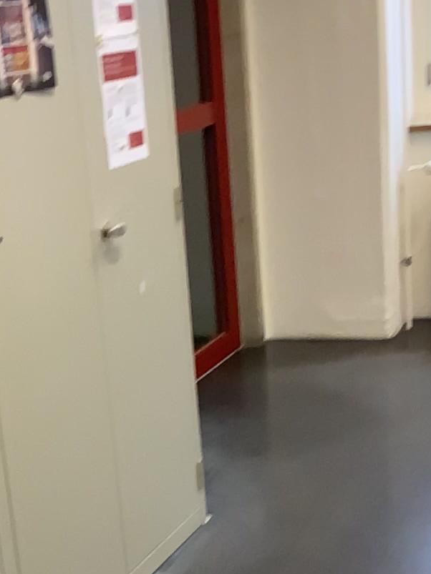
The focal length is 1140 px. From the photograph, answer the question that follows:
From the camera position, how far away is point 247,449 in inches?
154

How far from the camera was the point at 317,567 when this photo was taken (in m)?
3.04

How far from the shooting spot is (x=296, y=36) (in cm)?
495

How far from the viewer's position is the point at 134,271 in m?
2.92

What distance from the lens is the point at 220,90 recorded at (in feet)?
16.0

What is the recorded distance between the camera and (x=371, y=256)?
16.6 feet

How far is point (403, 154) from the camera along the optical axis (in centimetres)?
508

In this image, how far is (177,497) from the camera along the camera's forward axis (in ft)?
10.5

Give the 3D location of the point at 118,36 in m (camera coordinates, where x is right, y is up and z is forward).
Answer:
(-0.24, 0.60, 2.82)

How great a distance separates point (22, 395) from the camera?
2.45 meters
